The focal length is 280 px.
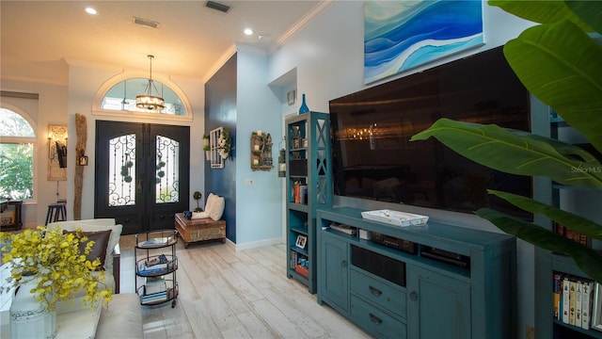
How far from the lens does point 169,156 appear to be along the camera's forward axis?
6.14 meters

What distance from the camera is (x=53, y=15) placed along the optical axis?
372 centimetres

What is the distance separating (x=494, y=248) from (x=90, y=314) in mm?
2239

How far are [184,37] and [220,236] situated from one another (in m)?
3.24

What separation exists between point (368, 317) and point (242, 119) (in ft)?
11.4

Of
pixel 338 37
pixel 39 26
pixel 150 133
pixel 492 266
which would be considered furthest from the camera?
pixel 150 133

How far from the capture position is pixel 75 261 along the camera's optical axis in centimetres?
142

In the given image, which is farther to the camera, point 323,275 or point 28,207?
point 28,207

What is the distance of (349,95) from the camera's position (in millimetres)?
2760

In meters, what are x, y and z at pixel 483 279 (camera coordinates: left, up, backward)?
(-0.94, -0.56, -1.45)

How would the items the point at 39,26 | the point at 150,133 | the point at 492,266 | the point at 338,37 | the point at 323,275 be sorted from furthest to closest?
the point at 150,133
the point at 39,26
the point at 338,37
the point at 323,275
the point at 492,266

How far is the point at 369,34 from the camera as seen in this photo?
9.04 ft

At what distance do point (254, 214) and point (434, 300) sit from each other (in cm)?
339

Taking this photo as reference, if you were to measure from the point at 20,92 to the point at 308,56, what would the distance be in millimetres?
6814

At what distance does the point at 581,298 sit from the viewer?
1293 mm

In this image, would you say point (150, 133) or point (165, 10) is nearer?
point (165, 10)

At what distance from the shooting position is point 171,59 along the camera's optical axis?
17.2 ft

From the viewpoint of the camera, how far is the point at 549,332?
1.36 meters

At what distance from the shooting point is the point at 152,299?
269 centimetres

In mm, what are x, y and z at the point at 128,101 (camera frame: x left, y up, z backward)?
(3574, 1412, -5859)

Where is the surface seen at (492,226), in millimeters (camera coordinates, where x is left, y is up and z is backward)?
(-1257, -374, -1858)

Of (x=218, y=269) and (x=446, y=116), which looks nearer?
(x=446, y=116)

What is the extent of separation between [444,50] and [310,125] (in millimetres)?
1340
